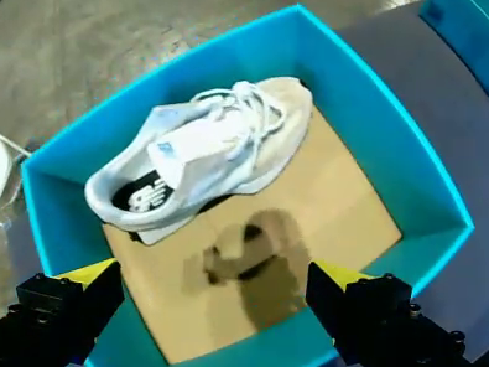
How wide should I open the fingers to get around the white sneaker at 211,146 in inches?
approx. 4.1 inches
How far into the scene is the blue box at 285,44, counting from the camera in inches?
approx. 11.4 inches
Find the distance between the white sneaker at 211,146 and the camera. Use inches.
approx. 10.2 inches
